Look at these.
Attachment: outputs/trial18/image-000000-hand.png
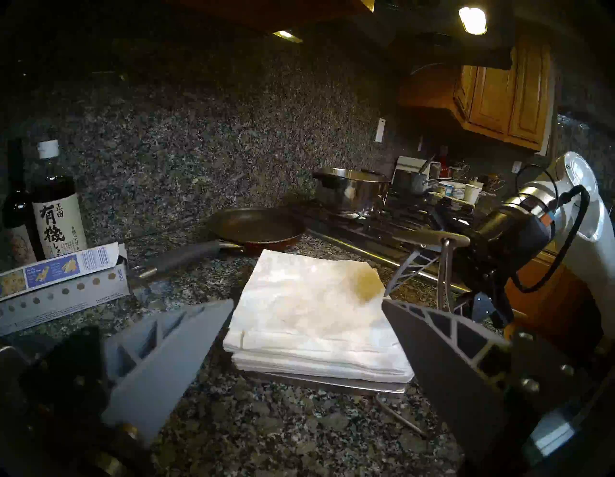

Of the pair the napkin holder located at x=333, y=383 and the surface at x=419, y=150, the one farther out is the surface at x=419, y=150.
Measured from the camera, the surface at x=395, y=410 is 196 millimeters away.
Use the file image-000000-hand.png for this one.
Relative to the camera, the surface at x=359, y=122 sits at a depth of 955 millimeters.
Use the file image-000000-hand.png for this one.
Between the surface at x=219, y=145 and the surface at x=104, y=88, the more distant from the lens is the surface at x=219, y=145.
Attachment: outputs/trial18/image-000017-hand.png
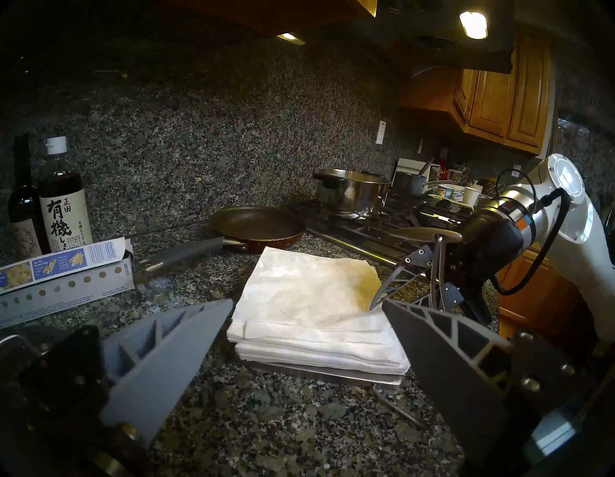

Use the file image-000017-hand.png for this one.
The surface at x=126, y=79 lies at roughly 331 millimeters from the camera.
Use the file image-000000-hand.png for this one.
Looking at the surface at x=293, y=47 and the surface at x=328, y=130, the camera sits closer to the surface at x=293, y=47.
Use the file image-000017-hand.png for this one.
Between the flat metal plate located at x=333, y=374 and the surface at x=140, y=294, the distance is 274 millimeters.
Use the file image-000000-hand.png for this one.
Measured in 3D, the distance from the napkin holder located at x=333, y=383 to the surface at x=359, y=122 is 999 millimeters.
